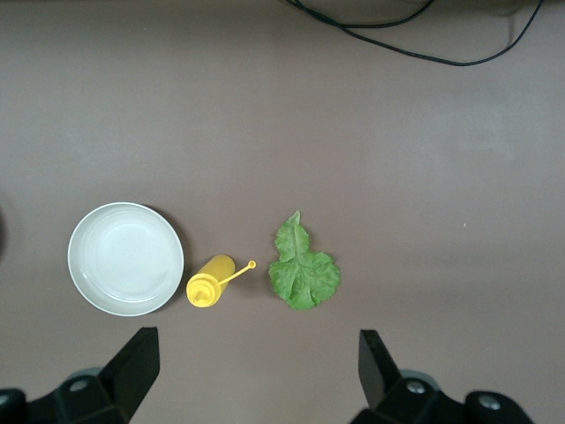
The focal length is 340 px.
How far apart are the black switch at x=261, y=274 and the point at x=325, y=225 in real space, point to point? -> No black switch in this image
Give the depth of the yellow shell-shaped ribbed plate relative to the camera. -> Not found
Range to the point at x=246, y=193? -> 59.5 cm
